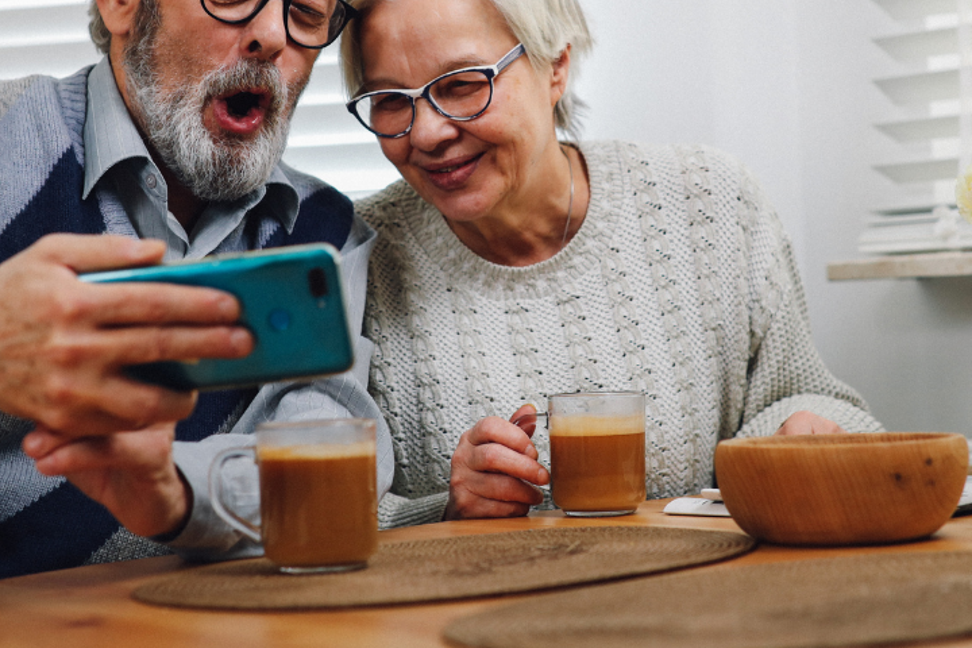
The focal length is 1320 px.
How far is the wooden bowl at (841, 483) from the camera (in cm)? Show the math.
Opposite edges: (716, 479), (965, 479)
True span ≈ 17.4 cm
Apparent span = 965 − 716 = 249 px
Depth = focal length × true span ÷ apparent span = 1320 × 17.4 ÷ 249 = 92.2 cm
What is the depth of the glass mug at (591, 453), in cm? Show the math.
Opposite edges: (597, 391), (597, 516)
True span ≈ 11.0 cm
Apparent span = 516 − 391 = 125 px
Depth = focal length × true span ÷ apparent span = 1320 × 11.0 ÷ 125 = 116.2 cm
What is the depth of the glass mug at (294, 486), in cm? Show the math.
Opposite edges: (211, 494), (376, 494)
True span ≈ 11.4 cm
Apparent span = 376 − 211 = 165 px
Depth = focal length × true span ÷ apparent span = 1320 × 11.4 ÷ 165 = 91.2 cm
